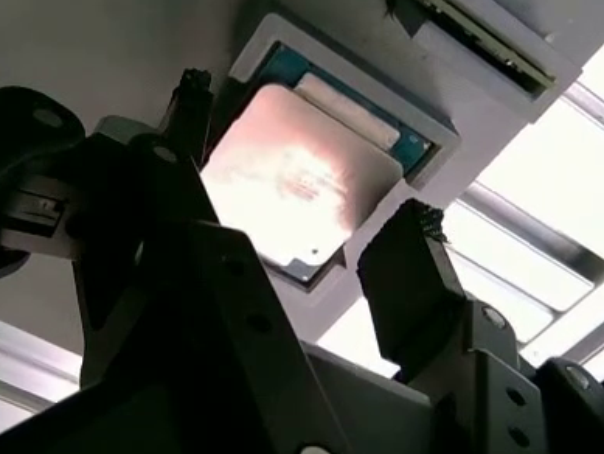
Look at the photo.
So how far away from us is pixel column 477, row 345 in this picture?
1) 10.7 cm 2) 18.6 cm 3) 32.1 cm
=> 1) 10.7 cm
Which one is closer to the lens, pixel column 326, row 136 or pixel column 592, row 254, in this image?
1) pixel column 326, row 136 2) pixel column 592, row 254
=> 1) pixel column 326, row 136
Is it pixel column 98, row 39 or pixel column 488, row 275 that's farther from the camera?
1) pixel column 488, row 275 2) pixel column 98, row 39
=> 1) pixel column 488, row 275
